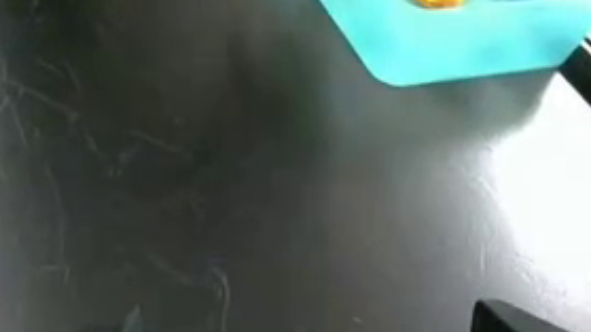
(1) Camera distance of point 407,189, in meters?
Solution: Estimated at 0.412 meters.
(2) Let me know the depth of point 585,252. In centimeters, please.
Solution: That's 40.5 centimeters.
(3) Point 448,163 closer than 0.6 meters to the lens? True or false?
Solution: true
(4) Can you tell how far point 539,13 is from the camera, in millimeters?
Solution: It's 475 millimeters away.
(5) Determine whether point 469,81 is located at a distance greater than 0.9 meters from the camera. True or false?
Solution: false
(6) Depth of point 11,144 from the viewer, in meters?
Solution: Roughly 0.373 meters from the viewpoint.
